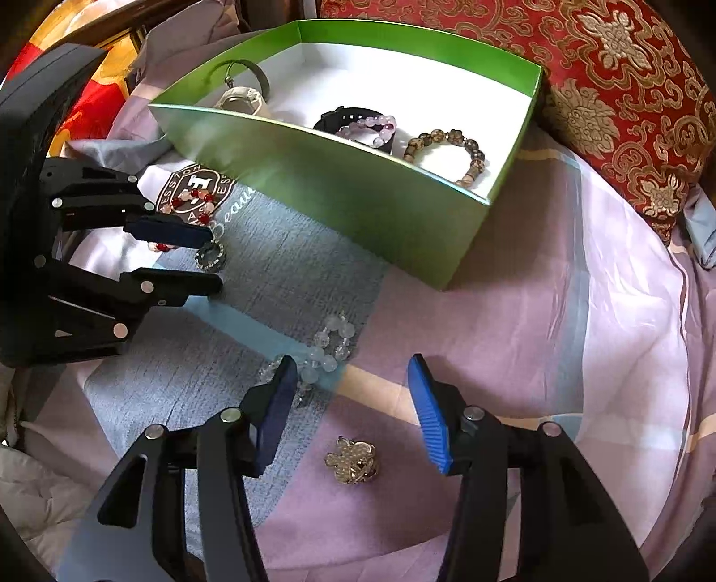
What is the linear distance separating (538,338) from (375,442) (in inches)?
3.84

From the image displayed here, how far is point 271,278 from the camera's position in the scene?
148mm

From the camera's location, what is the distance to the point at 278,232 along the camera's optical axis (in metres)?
0.160

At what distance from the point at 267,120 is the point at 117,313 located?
107mm

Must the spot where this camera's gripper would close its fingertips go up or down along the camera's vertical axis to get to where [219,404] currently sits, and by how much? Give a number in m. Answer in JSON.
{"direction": "down", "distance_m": 0.021}

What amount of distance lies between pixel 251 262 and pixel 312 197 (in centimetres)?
5.3

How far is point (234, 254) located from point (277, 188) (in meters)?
0.048

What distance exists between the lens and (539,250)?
0.445ft

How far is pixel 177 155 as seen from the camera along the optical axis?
0.672 feet

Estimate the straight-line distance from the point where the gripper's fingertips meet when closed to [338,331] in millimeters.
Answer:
20

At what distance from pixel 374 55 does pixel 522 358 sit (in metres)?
0.300

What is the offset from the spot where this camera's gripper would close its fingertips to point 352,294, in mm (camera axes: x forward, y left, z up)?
(12, 2, 35)

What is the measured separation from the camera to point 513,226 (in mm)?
145

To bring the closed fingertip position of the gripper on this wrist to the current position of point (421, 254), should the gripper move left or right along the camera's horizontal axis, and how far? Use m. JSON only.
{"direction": "right", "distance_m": 0.029}

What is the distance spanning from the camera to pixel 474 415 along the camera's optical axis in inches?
2.85

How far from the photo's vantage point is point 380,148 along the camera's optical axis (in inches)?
6.16

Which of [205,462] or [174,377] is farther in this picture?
[174,377]

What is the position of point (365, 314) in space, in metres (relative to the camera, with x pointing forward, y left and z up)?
(0.137, -0.006, -0.012)

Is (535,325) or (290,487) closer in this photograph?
(290,487)

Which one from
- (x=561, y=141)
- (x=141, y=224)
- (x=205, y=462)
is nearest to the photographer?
(x=205, y=462)

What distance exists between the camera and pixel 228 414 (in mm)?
72

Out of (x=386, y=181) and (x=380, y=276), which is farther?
(x=380, y=276)

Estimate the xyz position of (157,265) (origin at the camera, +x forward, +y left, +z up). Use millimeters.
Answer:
(158, 139, 18)

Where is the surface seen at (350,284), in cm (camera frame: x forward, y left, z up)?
(14.4, 0.2, 0.4)

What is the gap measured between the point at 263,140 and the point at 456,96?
0.199m

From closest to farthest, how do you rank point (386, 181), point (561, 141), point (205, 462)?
point (205, 462)
point (386, 181)
point (561, 141)

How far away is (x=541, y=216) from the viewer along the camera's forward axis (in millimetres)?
144
